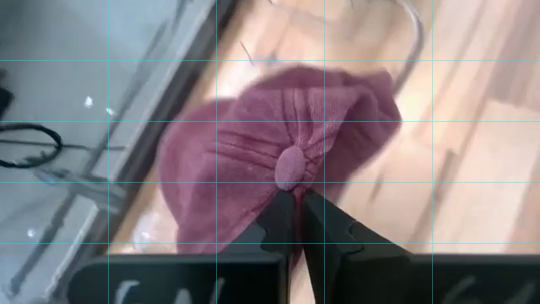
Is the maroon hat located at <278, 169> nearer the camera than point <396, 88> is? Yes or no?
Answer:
yes
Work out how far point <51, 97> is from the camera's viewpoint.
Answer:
1562 millimetres
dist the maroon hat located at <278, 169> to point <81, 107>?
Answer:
1761 millimetres
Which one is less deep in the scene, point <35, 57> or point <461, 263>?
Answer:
point <461, 263>
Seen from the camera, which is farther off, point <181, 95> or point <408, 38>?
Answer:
point <181, 95>
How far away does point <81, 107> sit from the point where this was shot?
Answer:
1489 millimetres
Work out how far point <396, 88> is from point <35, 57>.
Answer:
2202 millimetres
